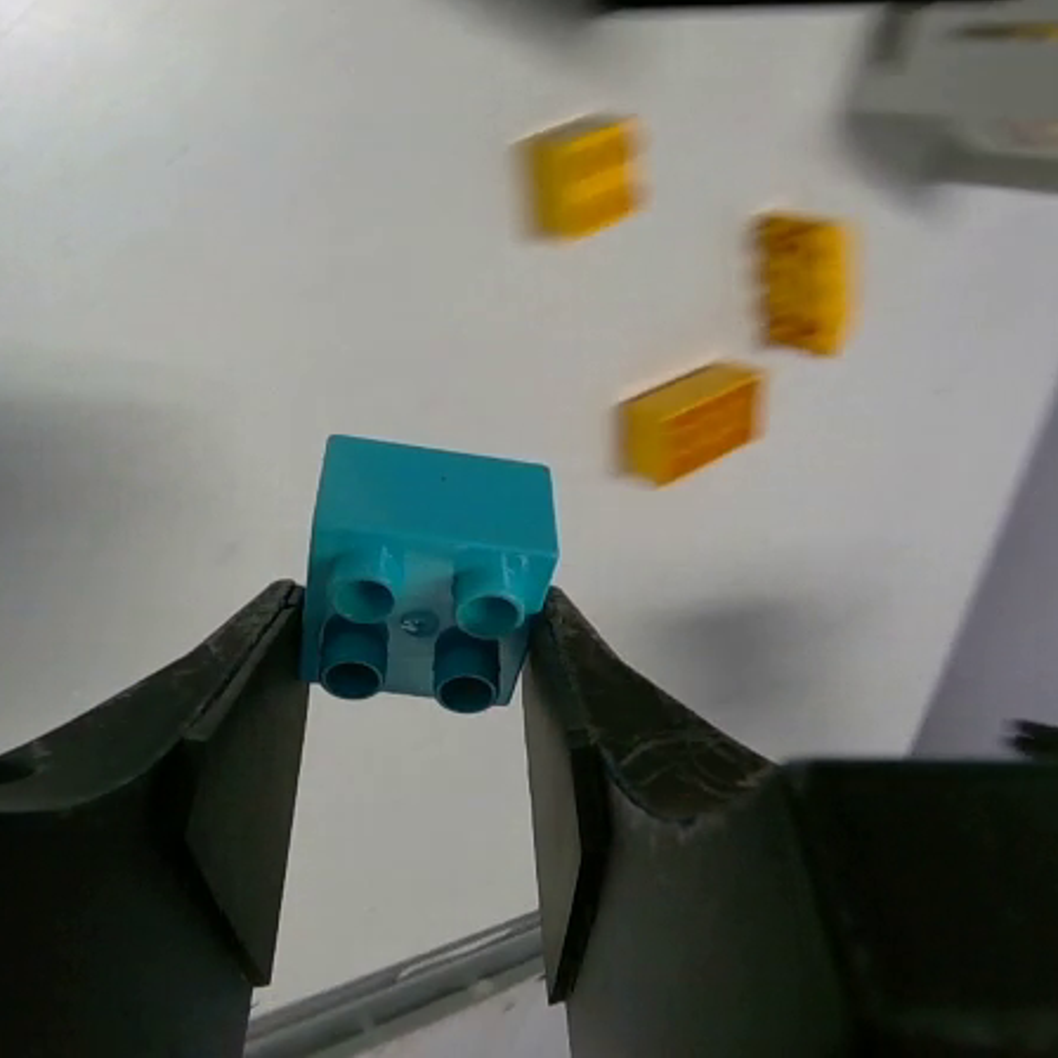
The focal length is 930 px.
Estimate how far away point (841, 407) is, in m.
0.485
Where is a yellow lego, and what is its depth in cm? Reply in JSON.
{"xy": [681, 426], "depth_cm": 36.8}
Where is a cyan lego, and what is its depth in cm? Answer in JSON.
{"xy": [433, 544], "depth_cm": 12.4}
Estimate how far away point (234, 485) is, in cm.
27.5
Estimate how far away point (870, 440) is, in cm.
51.8
